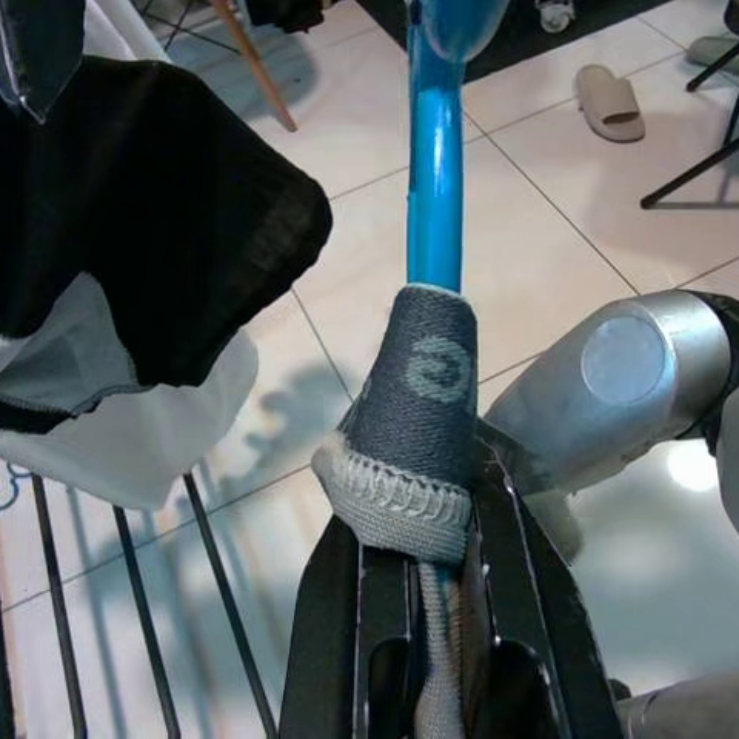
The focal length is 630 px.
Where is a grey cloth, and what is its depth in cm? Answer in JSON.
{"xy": [394, 468], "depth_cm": 7.9}
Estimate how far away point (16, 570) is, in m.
1.02
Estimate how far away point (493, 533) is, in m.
0.08
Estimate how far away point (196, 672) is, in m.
0.87
